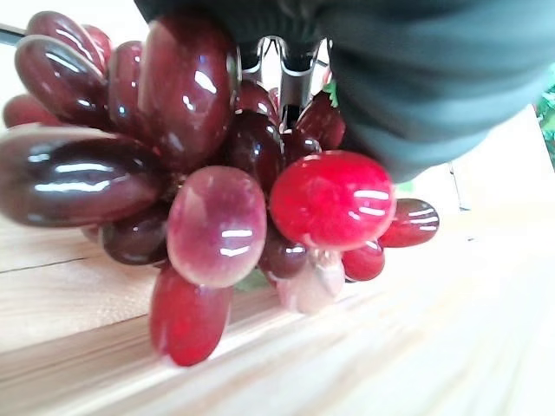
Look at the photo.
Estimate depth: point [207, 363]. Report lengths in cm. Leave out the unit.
10.5
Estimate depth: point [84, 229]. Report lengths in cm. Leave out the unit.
7.0
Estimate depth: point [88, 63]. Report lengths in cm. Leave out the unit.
7.9
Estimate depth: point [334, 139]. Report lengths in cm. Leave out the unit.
9.6
